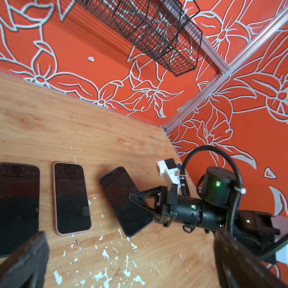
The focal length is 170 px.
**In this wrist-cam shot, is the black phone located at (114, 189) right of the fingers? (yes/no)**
No.

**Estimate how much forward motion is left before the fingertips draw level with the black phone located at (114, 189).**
Roughly 26.5 centimeters ahead of the tips.

